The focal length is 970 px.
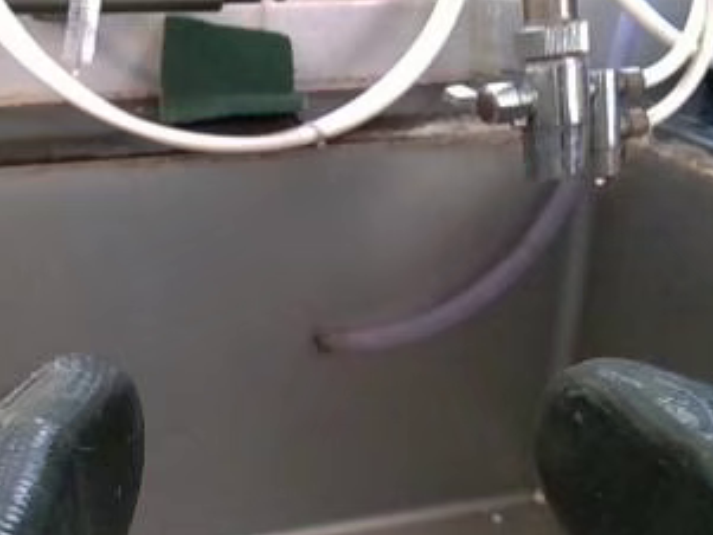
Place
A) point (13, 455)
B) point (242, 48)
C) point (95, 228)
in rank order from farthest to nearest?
point (242, 48) → point (95, 228) → point (13, 455)

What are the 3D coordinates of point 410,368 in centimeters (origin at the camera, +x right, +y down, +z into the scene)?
(2.7, 5.1, 48.9)

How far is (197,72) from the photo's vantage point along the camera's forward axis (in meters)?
0.441

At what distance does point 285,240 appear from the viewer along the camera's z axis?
1.446ft

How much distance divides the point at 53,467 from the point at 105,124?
367 millimetres

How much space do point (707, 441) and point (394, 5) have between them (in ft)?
1.403

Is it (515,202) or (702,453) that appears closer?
(702,453)

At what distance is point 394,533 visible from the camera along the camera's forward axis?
20.35 inches

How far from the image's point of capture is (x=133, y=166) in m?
0.404

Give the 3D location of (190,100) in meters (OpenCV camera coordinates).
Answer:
(-0.074, -0.074, 0.424)

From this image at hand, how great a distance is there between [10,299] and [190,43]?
144 millimetres

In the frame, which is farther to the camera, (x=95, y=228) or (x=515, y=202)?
(x=515, y=202)

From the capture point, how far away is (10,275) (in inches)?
15.88

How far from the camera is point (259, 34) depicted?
0.459 m

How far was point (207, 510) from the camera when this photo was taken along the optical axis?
0.482 metres

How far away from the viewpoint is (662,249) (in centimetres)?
43.3

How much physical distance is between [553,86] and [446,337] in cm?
18.7

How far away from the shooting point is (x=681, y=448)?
7.7 centimetres

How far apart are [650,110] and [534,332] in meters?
0.166

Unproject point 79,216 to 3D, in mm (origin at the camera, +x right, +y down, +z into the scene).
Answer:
(-119, -22, 404)

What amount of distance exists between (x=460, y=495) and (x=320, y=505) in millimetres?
81

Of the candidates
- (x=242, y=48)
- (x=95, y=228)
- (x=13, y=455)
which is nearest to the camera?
(x=13, y=455)

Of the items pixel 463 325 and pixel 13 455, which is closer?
pixel 13 455
